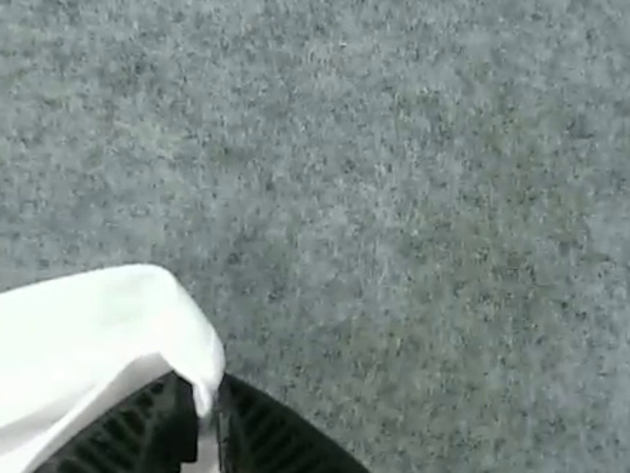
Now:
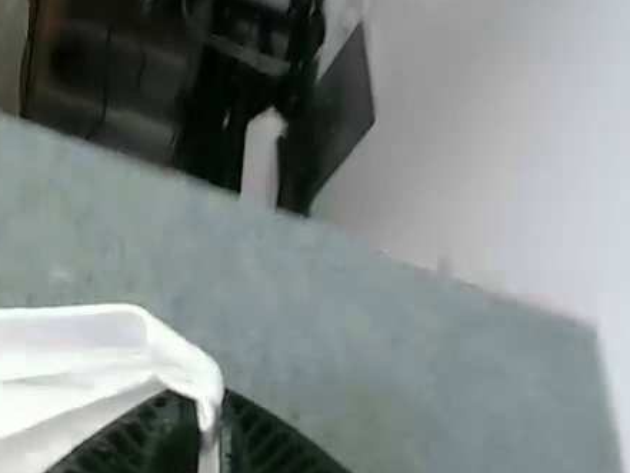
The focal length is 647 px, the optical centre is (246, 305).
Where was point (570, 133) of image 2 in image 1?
out of view
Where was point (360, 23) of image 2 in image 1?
out of view
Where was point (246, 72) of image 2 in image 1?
out of view
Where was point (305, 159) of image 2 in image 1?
out of view
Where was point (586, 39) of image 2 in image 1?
out of view
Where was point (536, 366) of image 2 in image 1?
out of view
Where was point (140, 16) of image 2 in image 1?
out of view
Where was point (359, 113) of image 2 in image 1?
out of view
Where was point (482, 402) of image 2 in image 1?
out of view
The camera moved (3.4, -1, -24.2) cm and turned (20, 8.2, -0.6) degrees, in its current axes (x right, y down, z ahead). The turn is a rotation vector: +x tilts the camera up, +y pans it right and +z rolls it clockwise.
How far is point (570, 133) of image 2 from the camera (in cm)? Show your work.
Match in image 1: out of view, so can't triangulate
Estimated depth ~ 62.1 cm
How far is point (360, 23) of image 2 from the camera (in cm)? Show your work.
Match in image 1: out of view, so can't triangulate
Estimated depth ~ 111.6 cm
